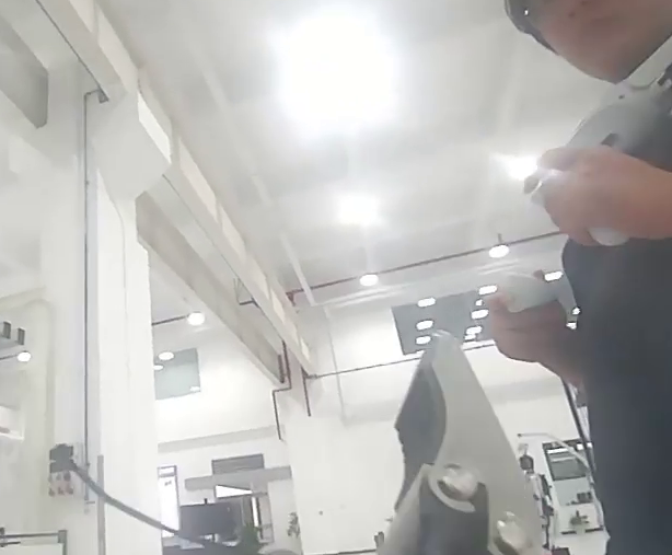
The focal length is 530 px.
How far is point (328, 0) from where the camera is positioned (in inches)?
257.18

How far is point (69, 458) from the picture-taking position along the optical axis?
4412 millimetres

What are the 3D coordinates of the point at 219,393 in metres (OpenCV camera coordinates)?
(-1.956, 2.003, 8.865)

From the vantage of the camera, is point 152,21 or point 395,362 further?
point 395,362

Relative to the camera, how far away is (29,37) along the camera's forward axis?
5861mm

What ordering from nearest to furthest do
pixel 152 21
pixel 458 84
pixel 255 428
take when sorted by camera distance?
pixel 152 21 < pixel 458 84 < pixel 255 428

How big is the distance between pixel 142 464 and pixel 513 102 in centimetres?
645.1

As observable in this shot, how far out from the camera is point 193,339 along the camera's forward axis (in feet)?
29.961

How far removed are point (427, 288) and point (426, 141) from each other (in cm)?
279.3

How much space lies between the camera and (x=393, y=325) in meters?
9.899

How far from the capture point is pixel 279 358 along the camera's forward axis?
385.17 inches

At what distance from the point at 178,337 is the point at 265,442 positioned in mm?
2378

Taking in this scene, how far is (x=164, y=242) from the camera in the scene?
761.8cm

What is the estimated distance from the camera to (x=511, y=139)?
8090 millimetres

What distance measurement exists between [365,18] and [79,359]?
5.167 meters

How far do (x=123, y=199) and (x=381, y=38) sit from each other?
3734 mm

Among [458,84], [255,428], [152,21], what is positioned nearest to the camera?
[152,21]

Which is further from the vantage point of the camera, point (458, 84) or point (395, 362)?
point (395, 362)

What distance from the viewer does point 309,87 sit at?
724.4cm

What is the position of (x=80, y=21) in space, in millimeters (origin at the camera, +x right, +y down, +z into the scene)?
(-2740, -2861, 5437)

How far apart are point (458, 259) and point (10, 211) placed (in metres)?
7.203

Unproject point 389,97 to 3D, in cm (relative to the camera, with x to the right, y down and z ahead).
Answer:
(65.9, -234.2, 746.8)
